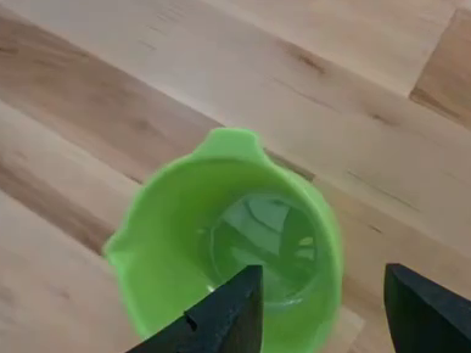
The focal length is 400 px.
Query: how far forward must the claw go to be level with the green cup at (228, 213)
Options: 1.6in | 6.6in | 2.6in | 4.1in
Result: 2.6in
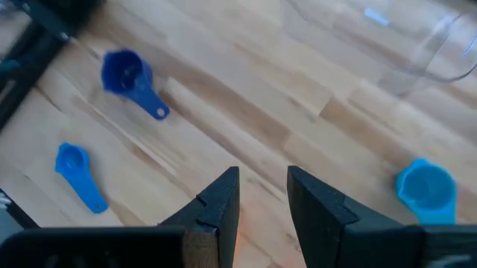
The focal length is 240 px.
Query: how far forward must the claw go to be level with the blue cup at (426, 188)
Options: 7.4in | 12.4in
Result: 7.4in
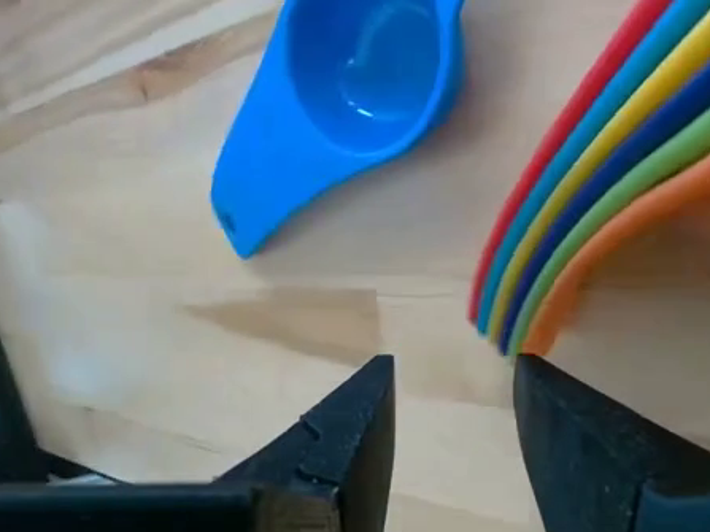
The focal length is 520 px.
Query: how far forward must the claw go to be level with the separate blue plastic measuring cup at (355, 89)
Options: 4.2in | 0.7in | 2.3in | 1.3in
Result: 2.3in
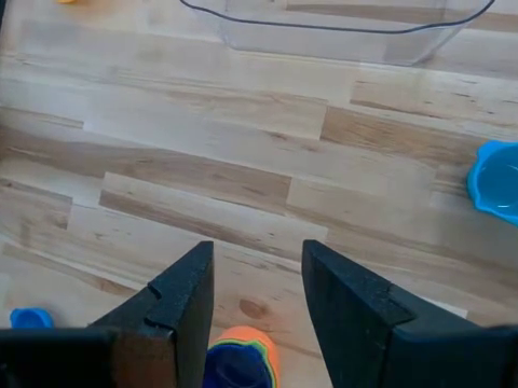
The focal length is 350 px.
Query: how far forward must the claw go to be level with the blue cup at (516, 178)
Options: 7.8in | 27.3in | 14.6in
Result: 7.8in
